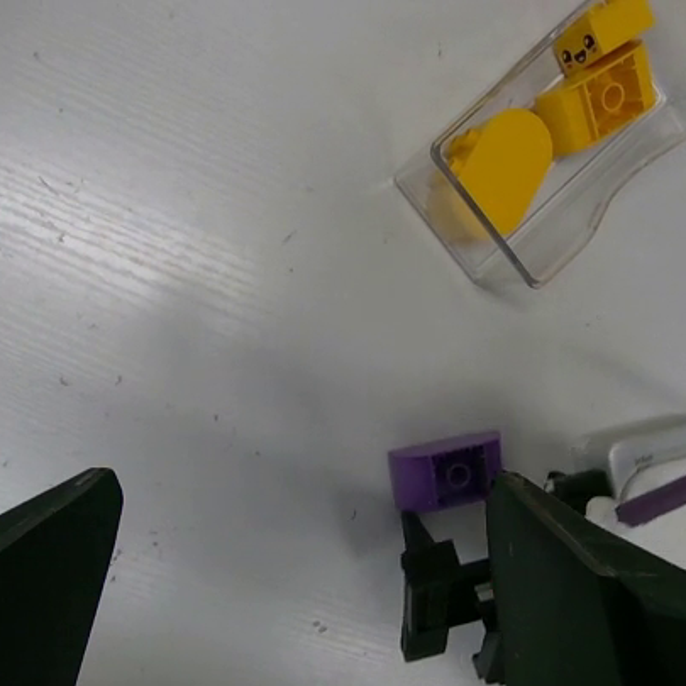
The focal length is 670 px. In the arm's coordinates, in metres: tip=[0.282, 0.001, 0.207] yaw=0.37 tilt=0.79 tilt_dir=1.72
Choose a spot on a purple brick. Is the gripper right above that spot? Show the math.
Purple brick: at (451, 473)
Spot straight below the gripper: (220, 399)
Gap right in the image ≈ 0.119 m
Gap up in the image ≈ -0.040 m
Image right, in the arm's axes = (cos(yaw), sin(yaw)) = (cos(0.37), sin(0.37)) = (0.932, 0.362)
Image up, in the arm's axes = (-sin(yaw), cos(yaw)) = (-0.362, 0.932)
Move = gap right × image right + gap up × image up = 0.119 × (0.932, 0.362) + (-0.040) × (-0.362, 0.932) = (0.125, 0.006) m
Target = tip + move = (0.282, 0.001) + (0.125, 0.006) = (0.407, 0.007) m
Length of the move = √(0.125² + 0.006²) = 0.125 m
Lined up (within 0.02 m)? 0.125 ≥ 0.02, so no
